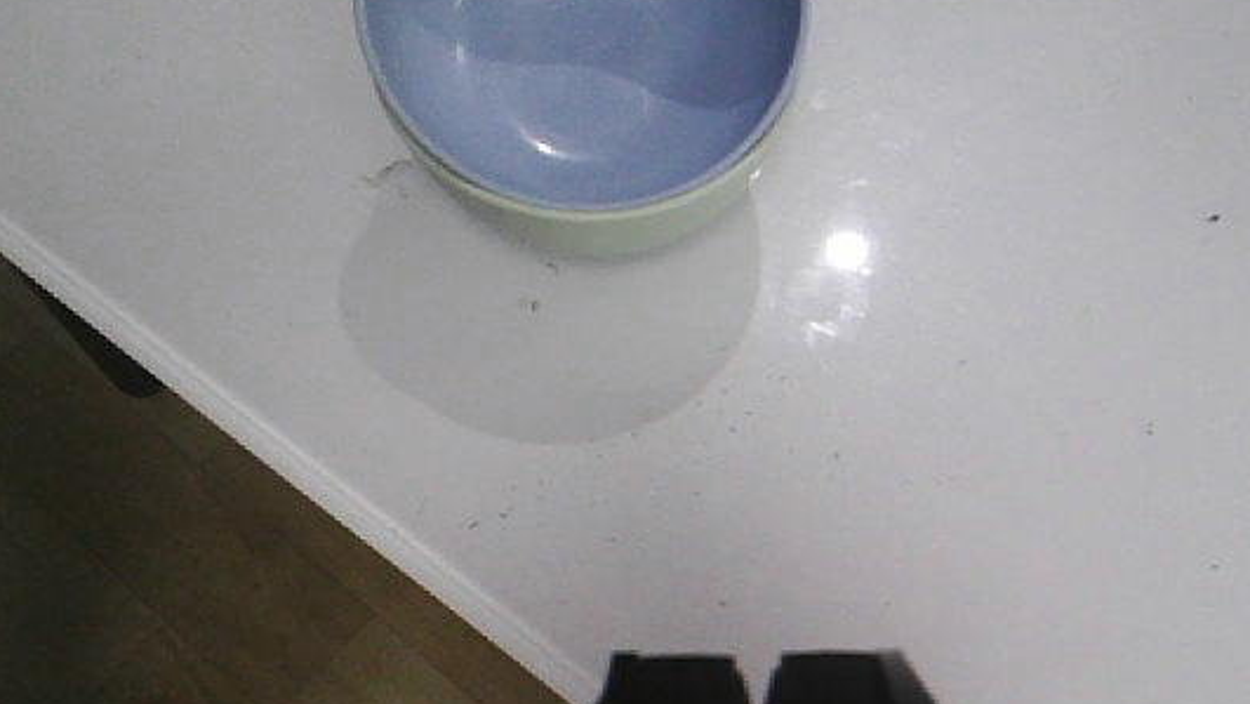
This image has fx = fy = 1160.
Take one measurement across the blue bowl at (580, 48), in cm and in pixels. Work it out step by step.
Physical size: about 13.1 cm
Opposite edges: (363, 50), (799, 50)
Size in pixels = 799 - 363 = 436 px
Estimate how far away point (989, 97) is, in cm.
43.7
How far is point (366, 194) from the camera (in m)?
0.405
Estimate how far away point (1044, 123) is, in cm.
43.4
